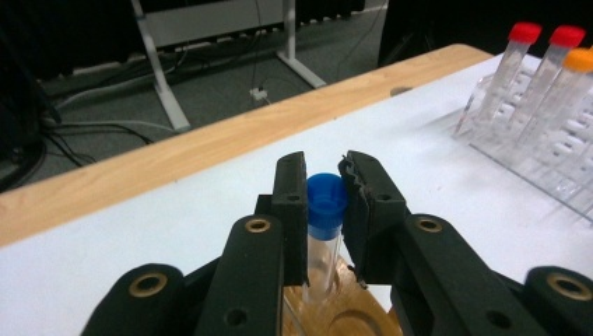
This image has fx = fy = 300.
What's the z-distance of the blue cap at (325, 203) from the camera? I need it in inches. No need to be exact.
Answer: It's 3 in away.
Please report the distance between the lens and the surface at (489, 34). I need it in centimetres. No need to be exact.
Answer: I'd estimate 112 cm.
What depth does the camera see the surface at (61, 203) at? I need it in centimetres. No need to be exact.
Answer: Depth: 31 cm.
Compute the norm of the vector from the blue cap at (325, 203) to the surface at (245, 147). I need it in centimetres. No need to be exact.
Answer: My estimate is 29 cm.
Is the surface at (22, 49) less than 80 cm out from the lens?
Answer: No
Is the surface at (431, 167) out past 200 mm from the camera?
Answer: Yes
